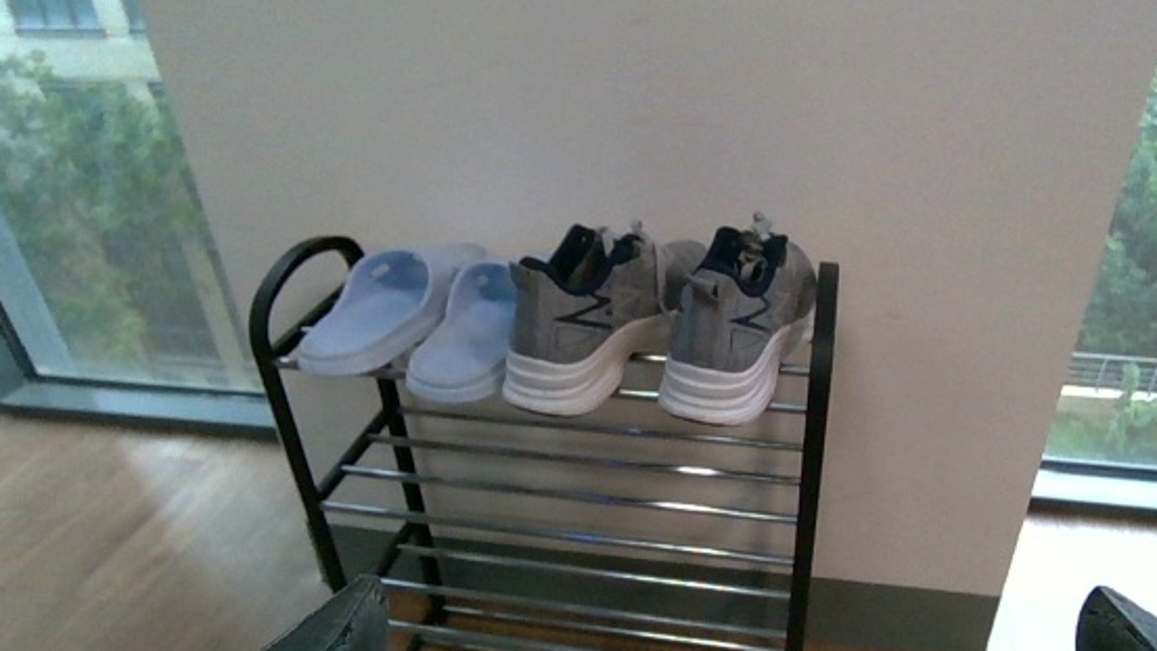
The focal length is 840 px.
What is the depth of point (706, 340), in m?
0.608
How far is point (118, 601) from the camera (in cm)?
120.9
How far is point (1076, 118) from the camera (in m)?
0.661
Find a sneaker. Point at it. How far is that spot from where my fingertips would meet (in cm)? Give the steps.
Where the fingertips would meet: at (731, 607), depth ≈ 10.0 cm
Sneaker: at (745, 306), depth ≈ 59.0 cm
Ahead = object depth − fingertip depth = 59.0 − 10.0 = 49.0 cm
Right of the fingertips ≈ 4.8 cm
Down from the fingertips ≈ -10.3 cm
Distance = √(ahead² + right² + down²) = √(49.0² + 4.8² + (-10.3)²) = 50.3 cm
